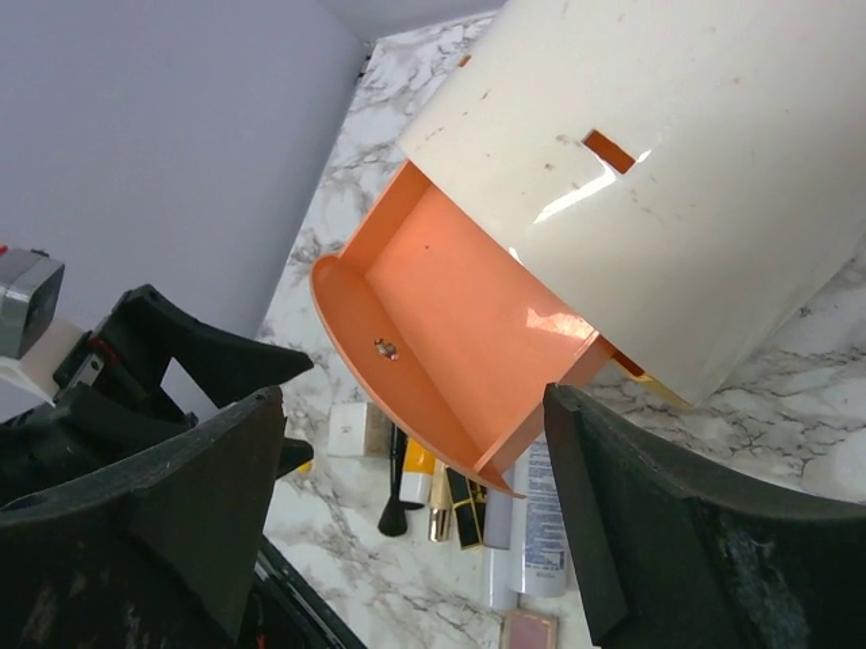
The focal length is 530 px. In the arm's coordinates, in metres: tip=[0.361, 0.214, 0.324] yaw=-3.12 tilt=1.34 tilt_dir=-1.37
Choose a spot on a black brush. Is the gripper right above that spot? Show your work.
Black brush: pixel (393, 523)
Spot straight below the gripper: (700, 488)
Error right in the image ≈ -0.284 m
Error up in the image ≈ -0.011 m
Image right, in the arm's axes = (cos(yaw), sin(yaw)) = (cos(-3.12), sin(-3.12)) = (-1.000, -0.022)
Image up, in the arm's axes = (-sin(yaw), cos(yaw)) = (0.022, -1.000)
Move = error right * image right + error up * image up = -0.284 * (-1.000, -0.022) + (-0.011) * (0.022, -1.000) = (0.284, 0.017) m
Target = tip + move = (0.361, 0.214) + (0.284, 0.017) = (0.645, 0.231) m
Length of the move = sqrt(0.284^2 + 0.017^2) = 0.285 m
Lined up (within 0.02 m)? 0.285 >= 0.02, so no
